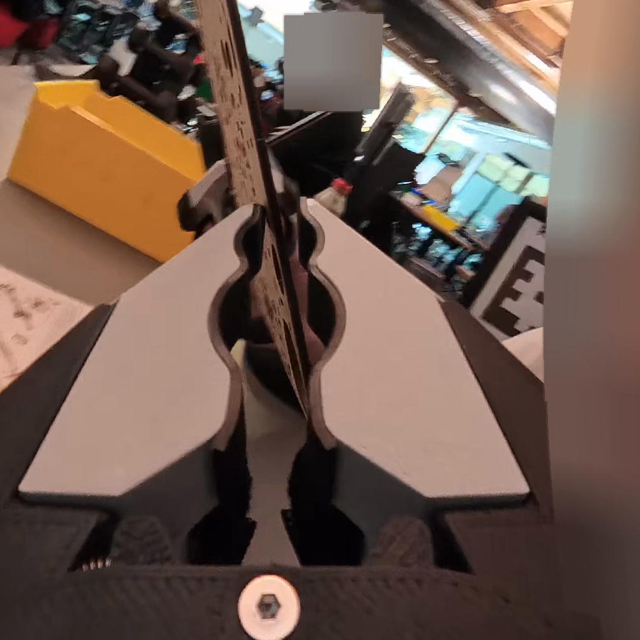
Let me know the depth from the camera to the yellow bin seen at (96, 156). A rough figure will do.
19 inches
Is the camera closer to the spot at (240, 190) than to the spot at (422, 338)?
nope
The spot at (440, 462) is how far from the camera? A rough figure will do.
3 inches
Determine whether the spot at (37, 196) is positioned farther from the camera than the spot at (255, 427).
yep
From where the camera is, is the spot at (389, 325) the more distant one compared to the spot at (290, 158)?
nope
